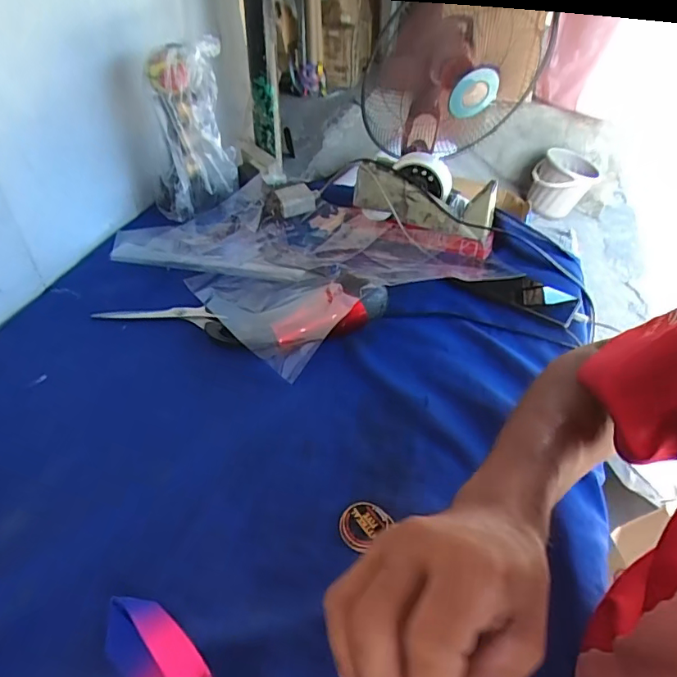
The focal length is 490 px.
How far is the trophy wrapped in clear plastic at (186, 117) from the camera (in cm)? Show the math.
Opposite edges: (173, 42), (192, 217)
True size ≈ 26.1 cm
Size in the image = √((192 − 173)² + (217 − 42)²) = 176 px
Depth = focal length × true size / size in the image = 490 × 26.1 / 176 = 72.7 cm
